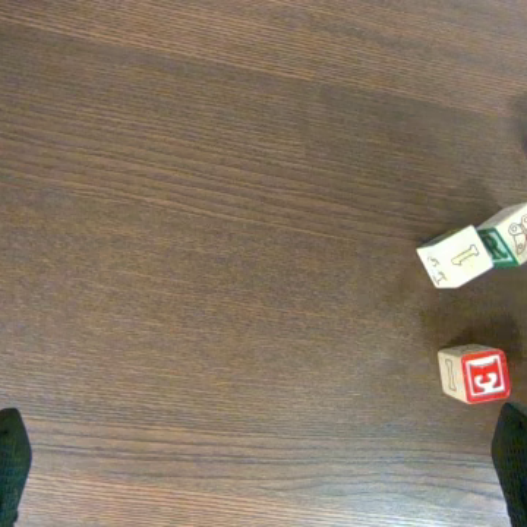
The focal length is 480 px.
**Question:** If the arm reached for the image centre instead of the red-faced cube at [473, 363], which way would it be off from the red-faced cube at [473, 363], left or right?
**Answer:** Left.

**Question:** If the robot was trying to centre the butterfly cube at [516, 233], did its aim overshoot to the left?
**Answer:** Yes.

